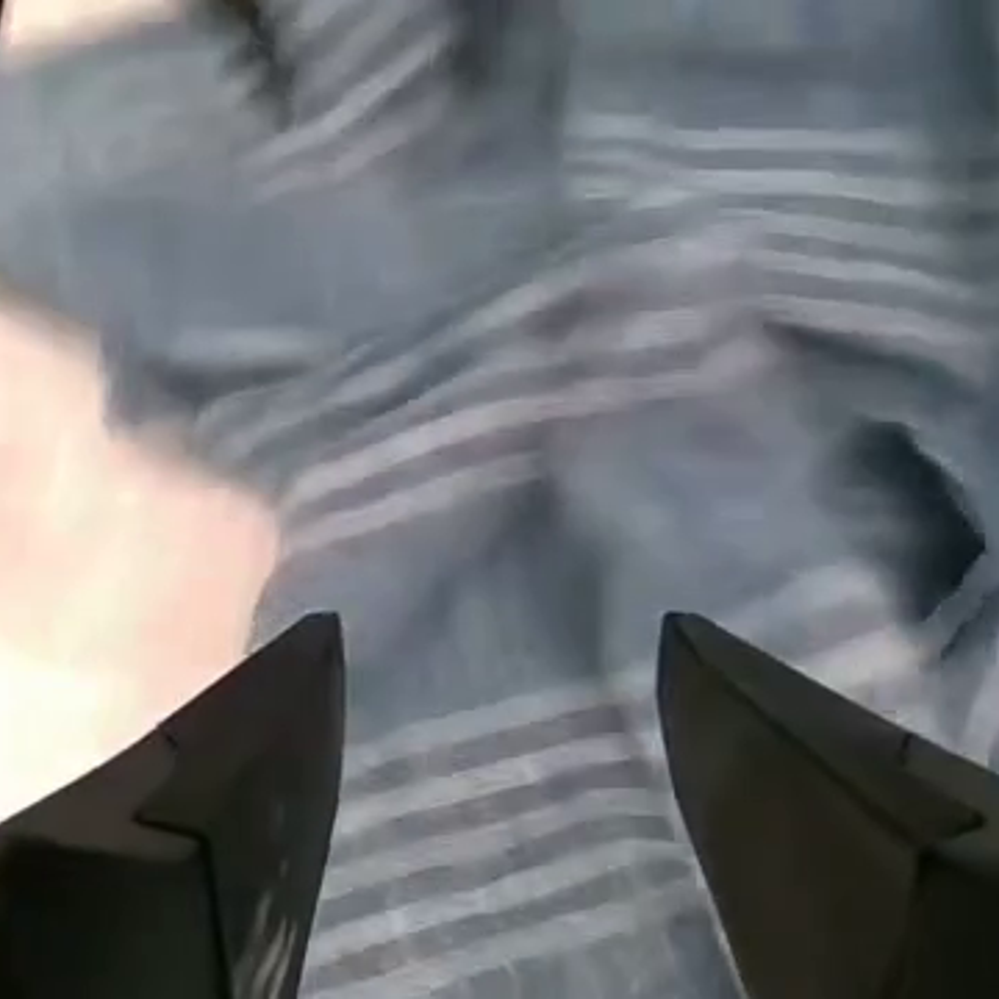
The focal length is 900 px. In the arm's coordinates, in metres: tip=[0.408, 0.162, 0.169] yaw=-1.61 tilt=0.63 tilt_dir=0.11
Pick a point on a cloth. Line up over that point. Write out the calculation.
Cloth: pixel (736, 309)
Going straight down, the gripper lands at: (508, 709)
Gap right in the picture ≈ 0.070 m
Gap up in the picture ≈ 0.115 m
Picture right, in the arm's axes = (cos(yaw), sin(yaw)) = (cos(-1.61), sin(-1.61)) = (-0.039, -0.999)
Picture up, in the arm's axes = (-sin(yaw), cos(yaw)) = (0.999, -0.039)
Move = gap right × picture right + gap up × picture up = 0.070 × (-0.039, -0.999) + 0.115 × (0.999, -0.039) = (0.112, -0.074) m
New position = tip + move = (0.408, 0.162) + (0.112, -0.074) = (0.520, 0.088) m
Distance to move = √(0.112² + (-0.074)²) = 0.134 m
Lined up to begin with (within 0.02 m)? 0.134 ≥ 0.02, so no
